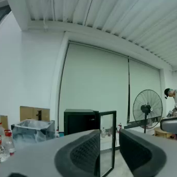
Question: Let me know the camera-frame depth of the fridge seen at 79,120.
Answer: 0.83 m

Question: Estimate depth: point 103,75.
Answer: 1.82 m

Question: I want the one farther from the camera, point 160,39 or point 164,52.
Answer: Point 164,52

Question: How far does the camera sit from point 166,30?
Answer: 0.99 m

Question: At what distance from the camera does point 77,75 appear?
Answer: 1.71 m

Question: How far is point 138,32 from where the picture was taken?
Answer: 1.44 m

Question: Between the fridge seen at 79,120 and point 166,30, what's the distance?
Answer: 2.58 m

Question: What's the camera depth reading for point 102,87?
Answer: 1.78 m

